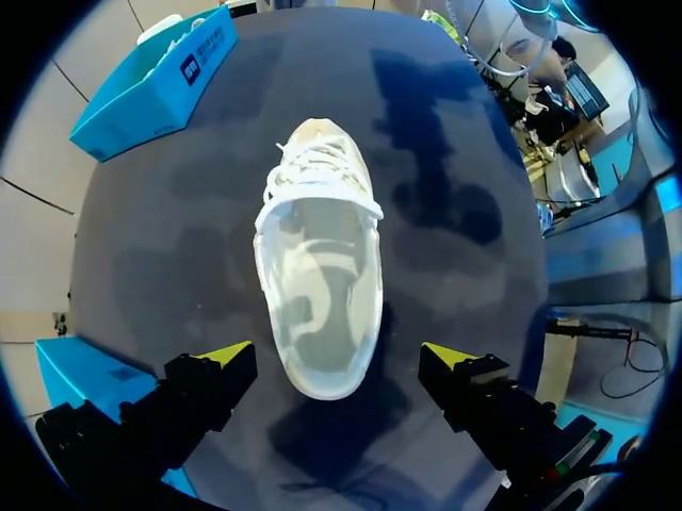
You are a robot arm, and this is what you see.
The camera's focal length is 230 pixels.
What's farther from the viewpoint: the surface at (347, 139) or the surface at (256, 129)?
the surface at (256, 129)

What's farther from the viewpoint: the surface at (431, 84) or the surface at (180, 177)?
the surface at (431, 84)

Camera-to-surface at (393, 127) range? (in centimeters)
about 29.3 cm

Measure how far the surface at (457, 132) and the surface at (347, 139) are from each other. (in centimeters)
about 24.8 cm

For this image, determine the depth of the surface at (361, 154). (in centimeters)
about 28.1 cm

From where this photo was taken, how far away is the surface at (457, 132)? (in centimeters)
about 30.2 cm

